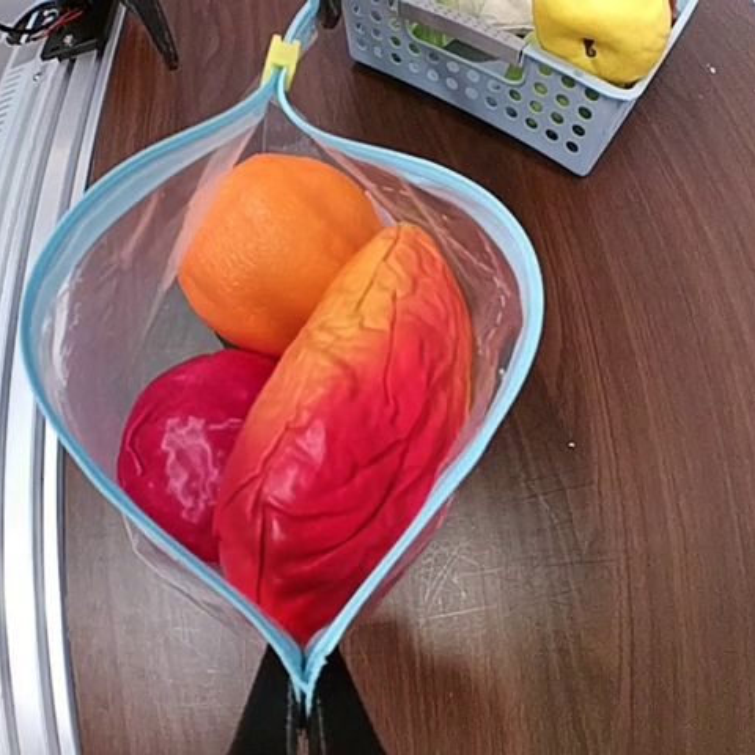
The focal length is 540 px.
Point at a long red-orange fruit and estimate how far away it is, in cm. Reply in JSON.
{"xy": [353, 425], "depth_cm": 10.3}
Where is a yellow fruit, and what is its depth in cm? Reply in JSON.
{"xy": [615, 40], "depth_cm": 18.9}
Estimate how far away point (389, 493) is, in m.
0.104
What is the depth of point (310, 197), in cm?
15.5
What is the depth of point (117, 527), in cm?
26.1
